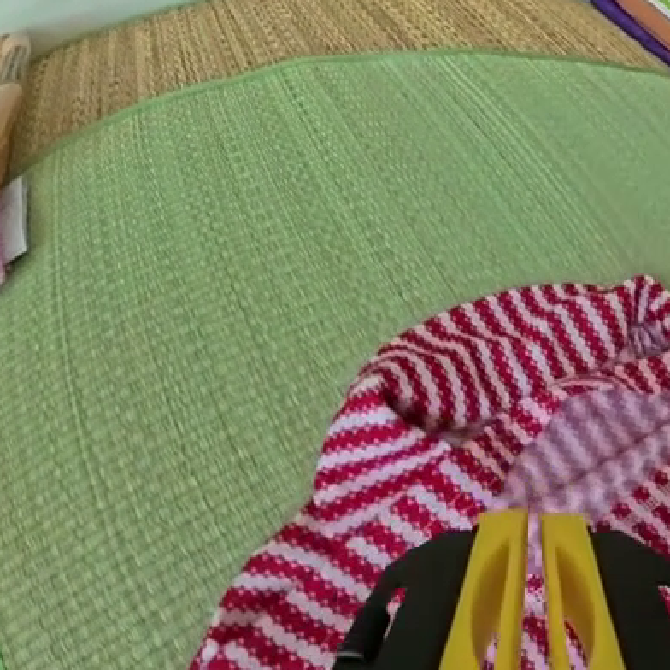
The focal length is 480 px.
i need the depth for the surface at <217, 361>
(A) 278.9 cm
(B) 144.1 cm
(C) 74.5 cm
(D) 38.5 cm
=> D
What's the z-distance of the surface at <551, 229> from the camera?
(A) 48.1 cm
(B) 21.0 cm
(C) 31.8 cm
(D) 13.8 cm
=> A
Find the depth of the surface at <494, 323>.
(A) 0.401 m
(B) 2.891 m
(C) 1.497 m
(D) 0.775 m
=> A
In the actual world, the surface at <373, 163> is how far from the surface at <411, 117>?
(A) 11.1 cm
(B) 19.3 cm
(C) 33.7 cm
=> A
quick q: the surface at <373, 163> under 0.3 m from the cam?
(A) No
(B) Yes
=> A
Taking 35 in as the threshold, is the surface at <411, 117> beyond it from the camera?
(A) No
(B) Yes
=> A
